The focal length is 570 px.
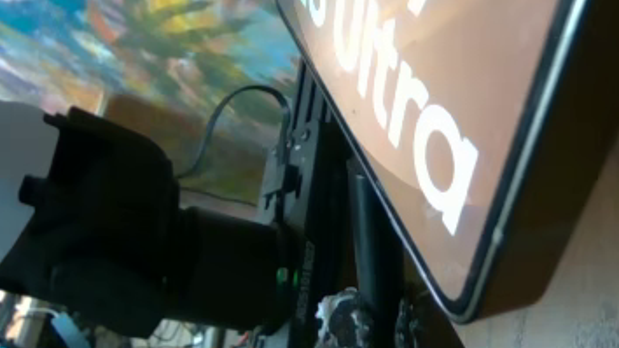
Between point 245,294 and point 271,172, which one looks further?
point 271,172

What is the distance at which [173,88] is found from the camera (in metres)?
1.425

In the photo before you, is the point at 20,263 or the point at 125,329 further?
the point at 125,329

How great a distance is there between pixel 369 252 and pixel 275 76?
122.8 cm

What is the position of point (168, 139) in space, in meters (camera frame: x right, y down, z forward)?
(-0.410, -0.107, 1.728)

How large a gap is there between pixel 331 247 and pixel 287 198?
0.045m

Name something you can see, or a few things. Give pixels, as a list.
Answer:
- phone (514, 44)

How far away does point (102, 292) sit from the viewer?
0.281 m

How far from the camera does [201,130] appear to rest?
1.640 metres

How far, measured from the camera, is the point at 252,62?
4.093 feet

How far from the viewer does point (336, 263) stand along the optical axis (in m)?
0.335

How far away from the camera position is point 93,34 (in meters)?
1.242

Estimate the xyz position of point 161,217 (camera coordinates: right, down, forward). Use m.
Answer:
(-0.072, 0.021, 0.295)

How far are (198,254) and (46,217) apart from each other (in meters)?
0.077

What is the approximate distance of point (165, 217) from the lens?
29.8 cm

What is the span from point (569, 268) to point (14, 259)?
22.8 centimetres

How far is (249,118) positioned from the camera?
1.503 metres
